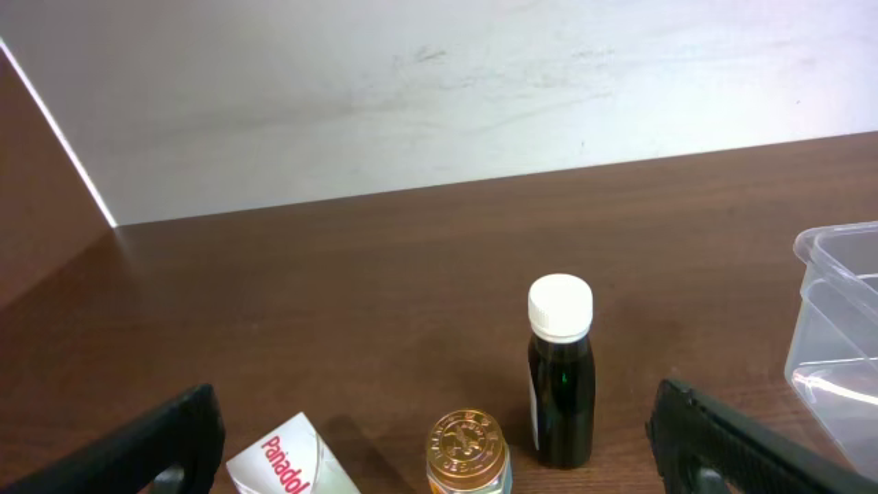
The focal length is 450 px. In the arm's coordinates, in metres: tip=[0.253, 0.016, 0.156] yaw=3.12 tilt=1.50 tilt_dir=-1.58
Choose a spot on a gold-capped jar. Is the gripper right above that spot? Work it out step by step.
Gold-capped jar: at (467, 450)
Going straight down, the gripper lands: below the image
Error right in the image ≈ -0.003 m
Error up in the image ≈ 0.070 m
Image right, in the arm's axes = (cos(yaw), sin(yaw)) = (cos(3.12), sin(3.12)) = (-1.000, 0.022)
Image up, in the arm's axes = (-sin(yaw), cos(yaw)) = (-0.022, -1.000)
Move = error right · image right + error up · image up = -0.003 · (-1.000, 0.022) + 0.070 · (-0.022, -1.000) = (0.001, -0.070) m
New position = tip + move = (0.253, 0.016) + (0.001, -0.070) = (0.254, -0.054) m
Distance to move = √(0.001² + (-0.070)²) = 0.070 m
Lined up (within 0.02 m)? 0.070 ≥ 0.02, so no
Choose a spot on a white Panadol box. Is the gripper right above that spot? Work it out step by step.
White Panadol box: at (287, 460)
Going straight down, the gripper lands: below the image
Error right in the image ≈ -0.105 m
Error up in the image ≈ 0.090 m
Image right, in the arm's axes = (cos(yaw), sin(yaw)) = (cos(3.12), sin(3.12)) = (-1.000, 0.022)
Image up, in the arm's axes = (-sin(yaw), cos(yaw)) = (-0.022, -1.000)
Move = error right · image right + error up · image up = -0.105 · (-1.000, 0.022) + 0.090 · (-0.022, -1.000) = (0.103, -0.092) m
New position = tip + move = (0.253, 0.016) + (0.103, -0.092) = (0.356, -0.076) m
Distance to move = √(0.103² + (-0.092)²) = 0.138 m
Lined up (within 0.02 m)? 0.138 ≥ 0.02, so no
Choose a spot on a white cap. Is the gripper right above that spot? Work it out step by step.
White cap: at (560, 306)
Going straight down, the gripper lands: below the image
Error right in the image ≈ 0.049 m
Error up in the image ≈ 0.099 m
Image right, in the arm's axes = (cos(yaw), sin(yaw)) = (cos(3.12), sin(3.12)) = (-1.000, 0.022)
Image up, in the arm's axes = (-sin(yaw), cos(yaw)) = (-0.022, -1.000)
Move = error right · image right + error up · image up = 0.049 · (-1.000, 0.022) + 0.099 · (-0.022, -1.000) = (-0.051, -0.098) m
New position = tip + move = (0.253, 0.016) + (-0.051, -0.098) = (0.202, -0.082) m
Distance to move = √((-0.051)² + (-0.098)²) = 0.110 m
Lined up (within 0.02 m)? 0.110 ≥ 0.02, so no
